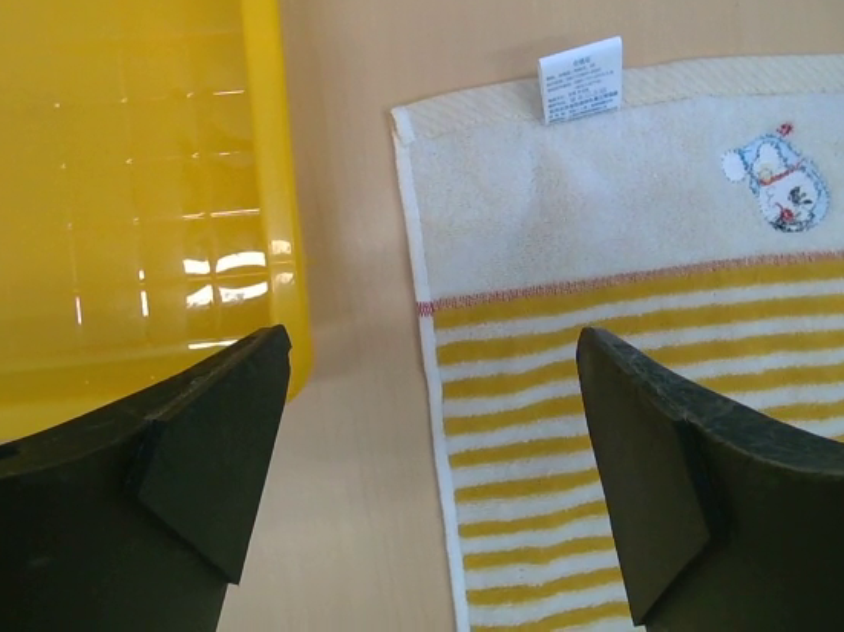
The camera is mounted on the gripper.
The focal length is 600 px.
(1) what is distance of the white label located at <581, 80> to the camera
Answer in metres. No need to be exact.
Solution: About 0.25 metres.
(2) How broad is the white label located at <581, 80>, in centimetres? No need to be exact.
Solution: About 4 centimetres, judging by the image.
